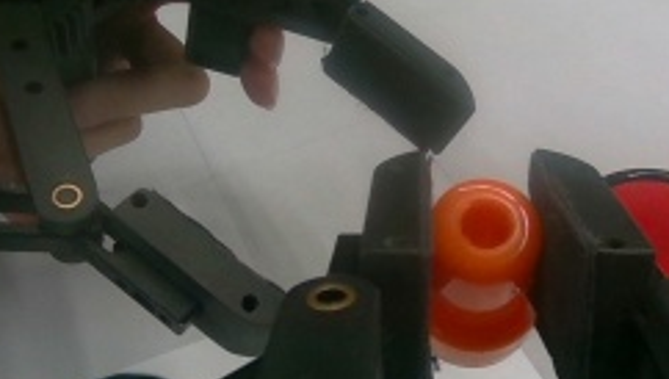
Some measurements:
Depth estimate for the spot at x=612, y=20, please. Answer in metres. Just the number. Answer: 0.350
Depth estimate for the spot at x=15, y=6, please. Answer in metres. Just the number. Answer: 0.123
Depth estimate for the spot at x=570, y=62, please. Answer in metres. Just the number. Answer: 0.324
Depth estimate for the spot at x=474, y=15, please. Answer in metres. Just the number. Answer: 0.380
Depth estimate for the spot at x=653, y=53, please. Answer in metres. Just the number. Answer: 0.317
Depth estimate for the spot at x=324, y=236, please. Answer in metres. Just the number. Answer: 0.253
